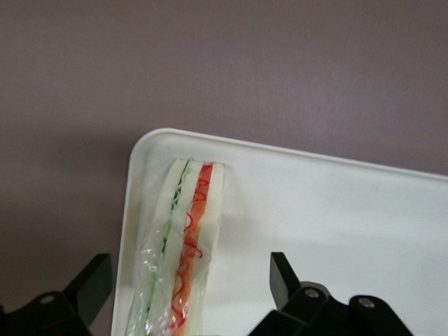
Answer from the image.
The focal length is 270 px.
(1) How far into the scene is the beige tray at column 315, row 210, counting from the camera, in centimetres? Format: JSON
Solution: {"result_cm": 26.4}
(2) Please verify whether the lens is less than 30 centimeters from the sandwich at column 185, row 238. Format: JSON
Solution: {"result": true}
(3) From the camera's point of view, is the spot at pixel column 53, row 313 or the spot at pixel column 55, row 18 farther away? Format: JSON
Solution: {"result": "spot at pixel column 55, row 18"}
